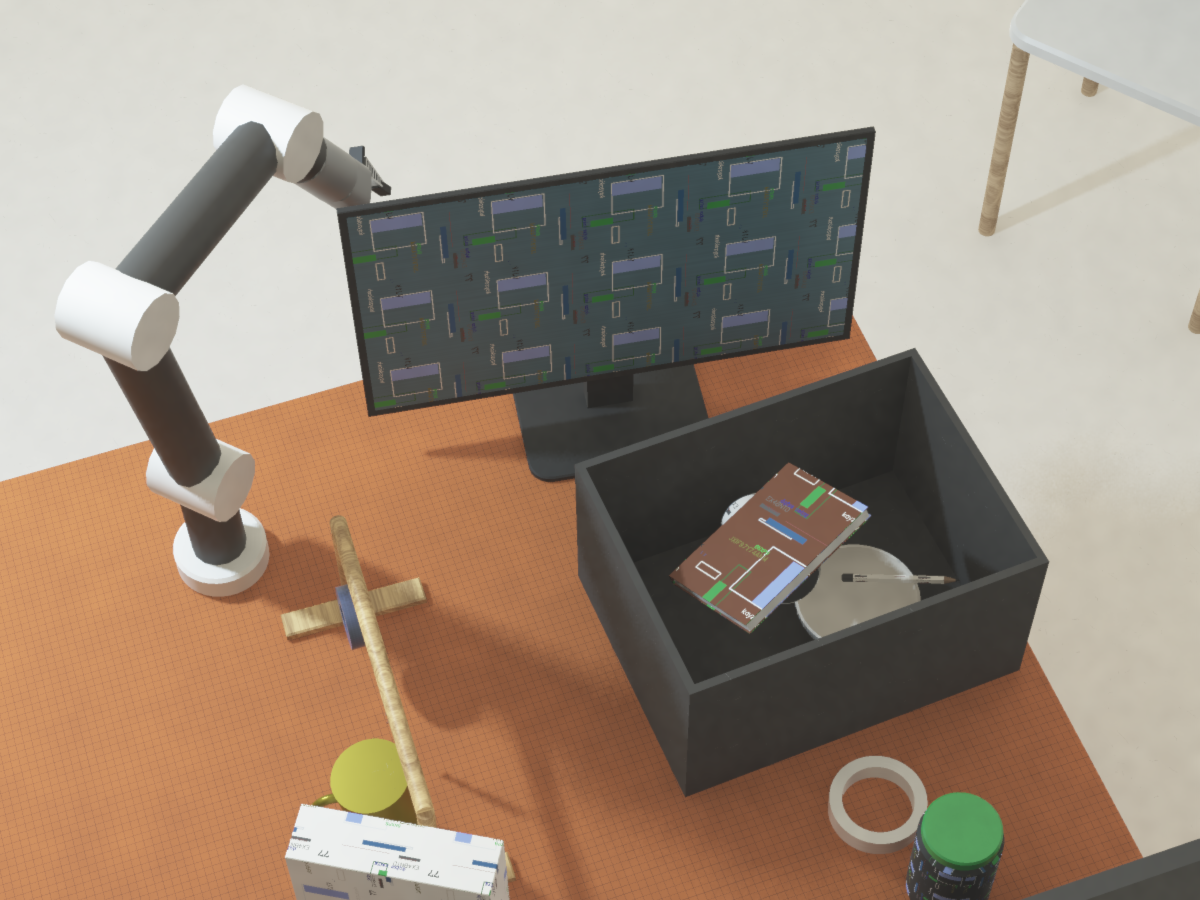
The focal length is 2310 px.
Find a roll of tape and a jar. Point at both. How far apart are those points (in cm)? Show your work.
Roll of tape: pixel (886, 772), depth ≈ 244.1 cm
Jar: pixel (955, 850), depth ≈ 225.4 cm
Gap in the image plane ≈ 6.7 cm
Depth gap = 244.1 - 225.4 = 18.7 cm
Total distance = sqrt(gap in the image plane^2 + depth gap^2) = sqrt(6.7^2 + 18.7^2) = 19.9 cm
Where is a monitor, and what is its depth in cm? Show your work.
Pixel: (606, 287)
Edges: (359, 358), (856, 282)
Span in the image = sqrt((856 - 359)^2 + (358 - 282)^2) = 503 px
Physical span ≈ 56.6 cm
Depth = focal length * physical span / span in the image = 2310 * 56.6 / 503 = 259.9 cm
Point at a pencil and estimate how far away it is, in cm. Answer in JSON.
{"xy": [896, 578], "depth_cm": 253.3}
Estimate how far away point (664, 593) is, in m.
2.587
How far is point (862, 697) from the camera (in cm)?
242.4
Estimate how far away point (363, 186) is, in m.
2.569
